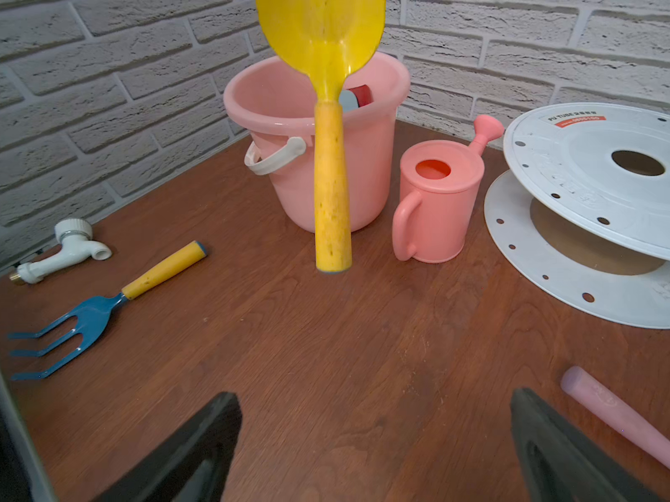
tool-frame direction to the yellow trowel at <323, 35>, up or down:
up
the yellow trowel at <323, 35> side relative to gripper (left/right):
left
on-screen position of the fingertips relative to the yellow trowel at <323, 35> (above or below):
below
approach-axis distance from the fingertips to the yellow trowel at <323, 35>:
168 mm
